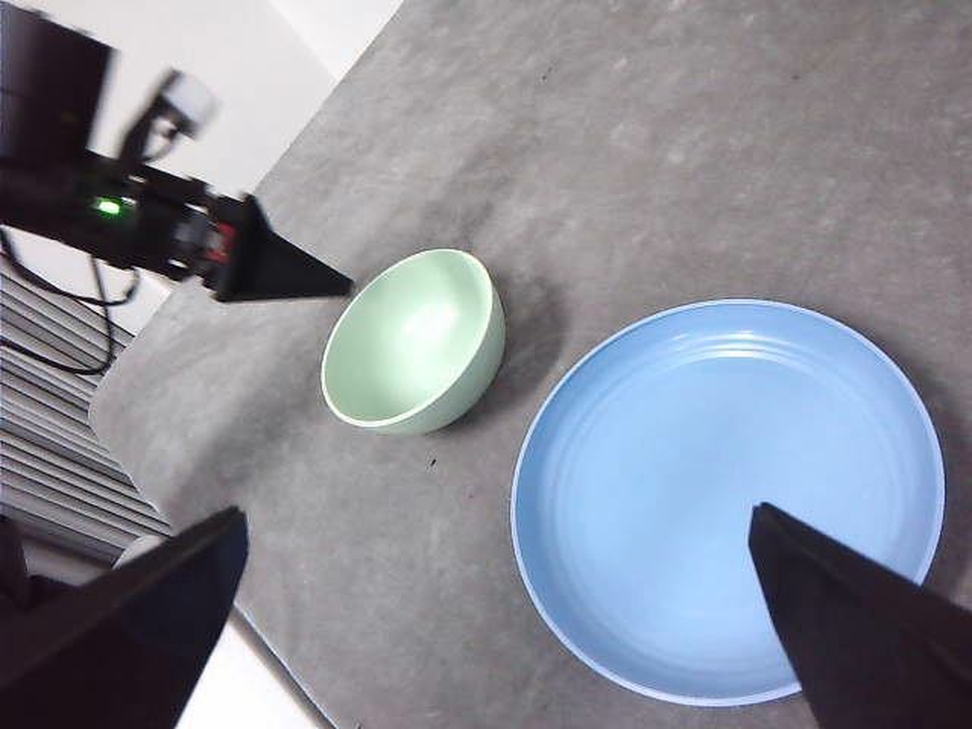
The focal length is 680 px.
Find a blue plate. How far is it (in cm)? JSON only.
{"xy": [717, 409], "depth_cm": 35.7}
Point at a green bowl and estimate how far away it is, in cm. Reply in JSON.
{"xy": [413, 353], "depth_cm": 51.0}
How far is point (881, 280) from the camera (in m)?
0.35
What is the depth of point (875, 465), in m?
0.31
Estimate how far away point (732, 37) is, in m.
0.51
